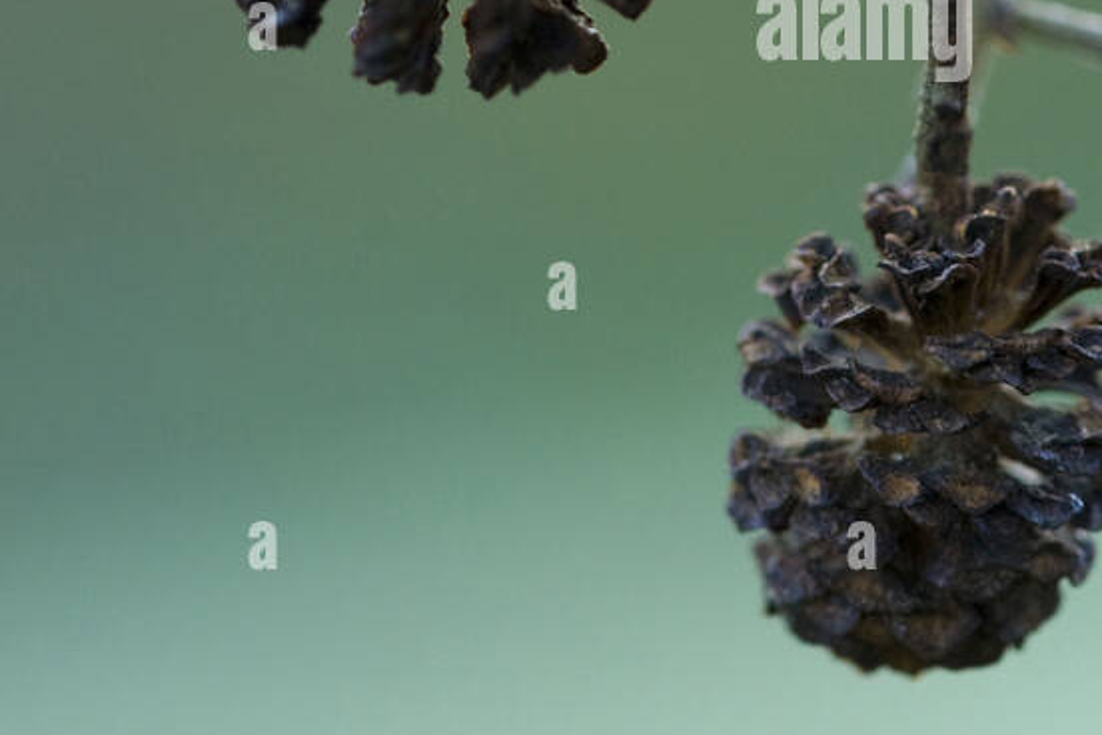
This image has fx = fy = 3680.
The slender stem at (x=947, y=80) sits 128 mm from the camera.
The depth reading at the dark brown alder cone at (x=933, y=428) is 129 mm.
